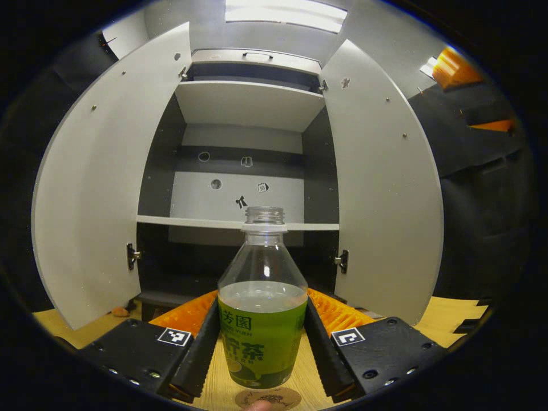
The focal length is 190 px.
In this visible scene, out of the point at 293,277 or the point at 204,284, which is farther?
the point at 204,284

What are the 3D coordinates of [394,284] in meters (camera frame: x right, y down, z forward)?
(0.201, 0.146, 0.229)

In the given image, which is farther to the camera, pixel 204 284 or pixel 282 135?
pixel 282 135

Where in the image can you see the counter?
(435,322)

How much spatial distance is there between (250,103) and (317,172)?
331mm

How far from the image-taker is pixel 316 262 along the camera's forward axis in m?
0.511

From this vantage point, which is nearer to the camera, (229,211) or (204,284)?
(204,284)

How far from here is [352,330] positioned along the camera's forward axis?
0.198 feet

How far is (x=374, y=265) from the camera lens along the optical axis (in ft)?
0.932

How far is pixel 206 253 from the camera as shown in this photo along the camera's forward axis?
0.559m

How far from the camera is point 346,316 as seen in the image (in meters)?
0.083

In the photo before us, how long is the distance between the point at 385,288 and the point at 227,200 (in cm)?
53.4

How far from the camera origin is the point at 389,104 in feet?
0.760

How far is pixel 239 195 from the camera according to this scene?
2.028 ft

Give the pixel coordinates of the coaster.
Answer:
(268,398)

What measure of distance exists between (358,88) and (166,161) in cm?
55.5

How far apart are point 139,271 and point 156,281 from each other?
0.423ft

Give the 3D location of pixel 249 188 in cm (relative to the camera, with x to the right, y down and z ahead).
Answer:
(-8.3, -6.8, 62.8)

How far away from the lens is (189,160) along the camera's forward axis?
1.911ft
